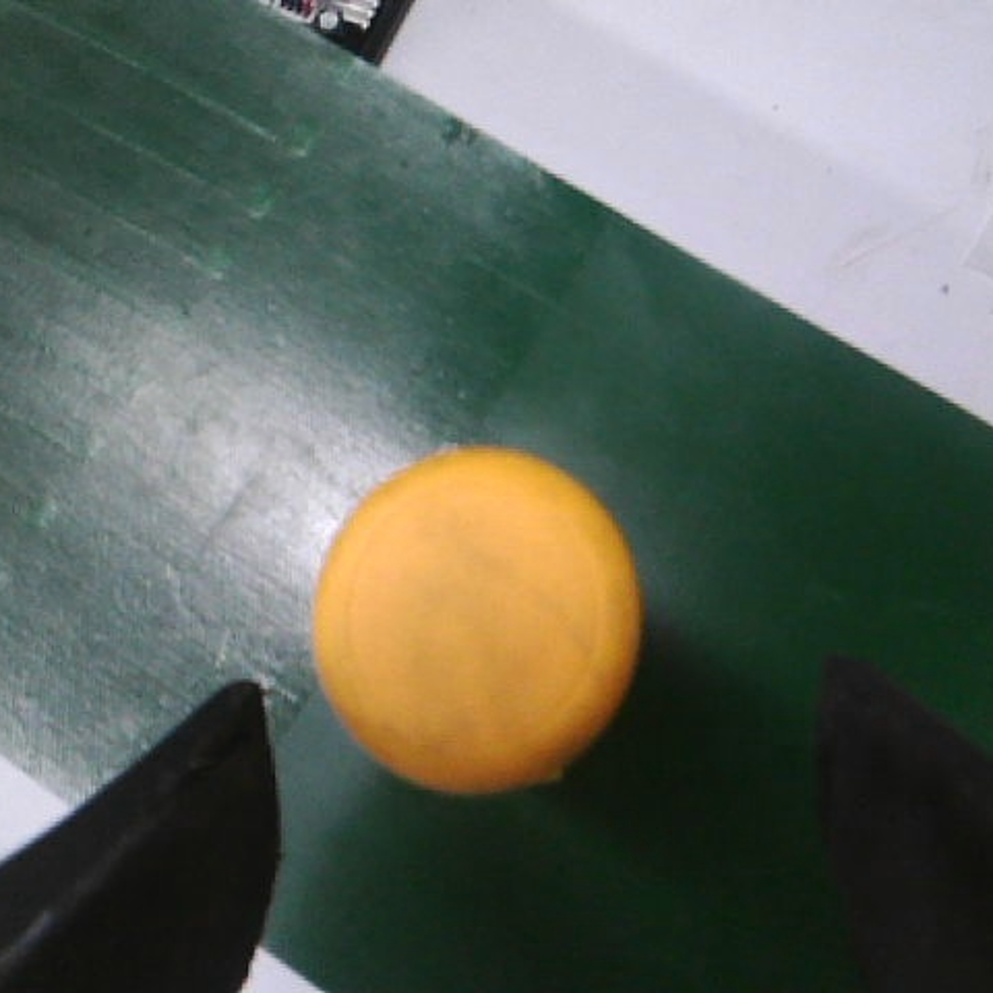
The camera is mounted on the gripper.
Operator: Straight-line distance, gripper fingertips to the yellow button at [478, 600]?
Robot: 2.0 cm, roughly.
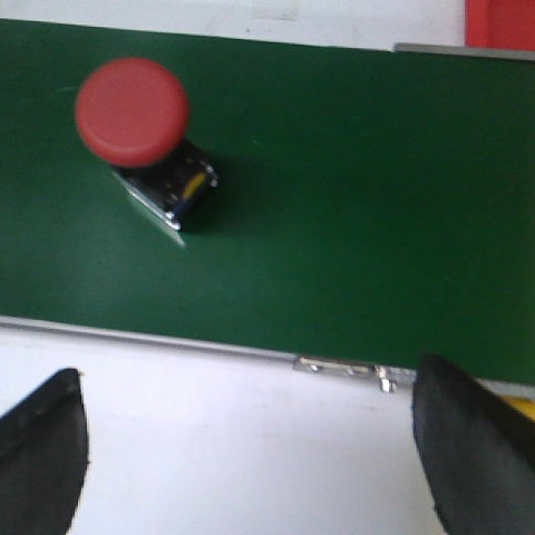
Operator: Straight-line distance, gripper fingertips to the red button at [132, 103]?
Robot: 11.7 cm, roughly.
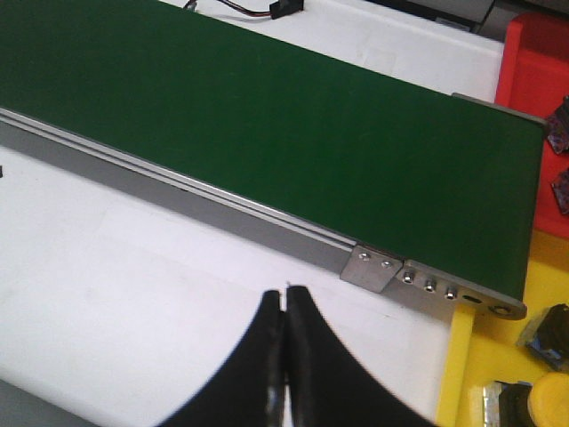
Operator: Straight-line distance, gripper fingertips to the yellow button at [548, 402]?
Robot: 20.7 cm, roughly.
